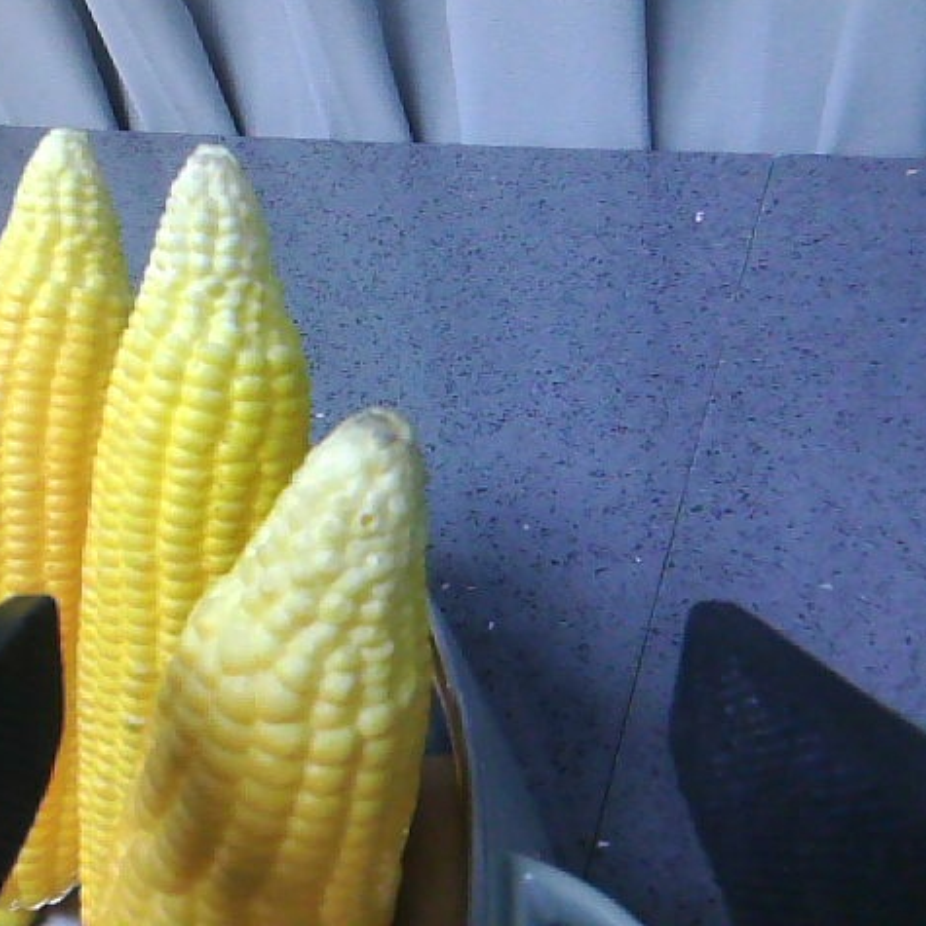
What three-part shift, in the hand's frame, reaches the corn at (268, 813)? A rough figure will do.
left: 1 cm, down: 2 cm, forward: 0 cm
